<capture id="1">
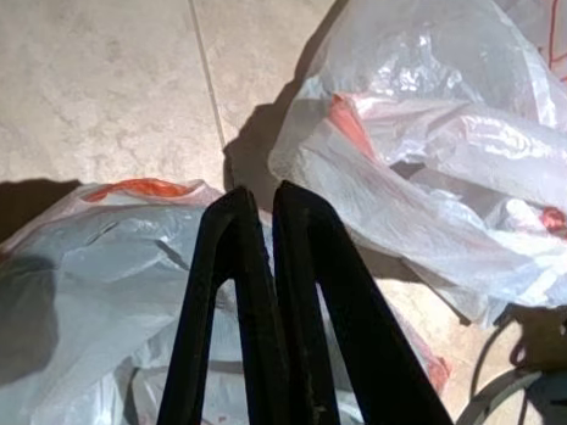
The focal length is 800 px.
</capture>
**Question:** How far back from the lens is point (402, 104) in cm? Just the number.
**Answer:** 55.2

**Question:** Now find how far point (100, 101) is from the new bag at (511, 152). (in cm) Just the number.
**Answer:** 30.6

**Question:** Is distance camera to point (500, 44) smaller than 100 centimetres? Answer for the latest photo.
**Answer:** yes

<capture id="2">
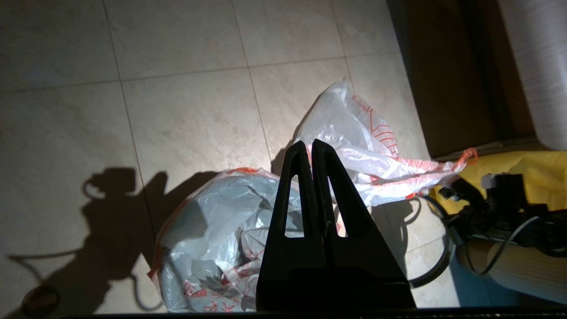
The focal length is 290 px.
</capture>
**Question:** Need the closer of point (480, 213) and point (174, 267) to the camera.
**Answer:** point (174, 267)

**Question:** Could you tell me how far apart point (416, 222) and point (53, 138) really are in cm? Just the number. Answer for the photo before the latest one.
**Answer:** 29.0

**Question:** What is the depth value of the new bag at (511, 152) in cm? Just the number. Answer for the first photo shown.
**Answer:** 51.8

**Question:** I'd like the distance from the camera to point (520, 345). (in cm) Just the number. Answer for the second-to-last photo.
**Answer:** 74.4

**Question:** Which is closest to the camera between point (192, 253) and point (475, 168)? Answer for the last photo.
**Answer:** point (192, 253)

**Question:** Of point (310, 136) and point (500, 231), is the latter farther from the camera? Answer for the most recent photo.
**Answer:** no

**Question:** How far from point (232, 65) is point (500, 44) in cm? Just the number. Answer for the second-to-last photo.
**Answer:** 20.5

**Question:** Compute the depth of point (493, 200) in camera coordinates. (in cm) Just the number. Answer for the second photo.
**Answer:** 46.0

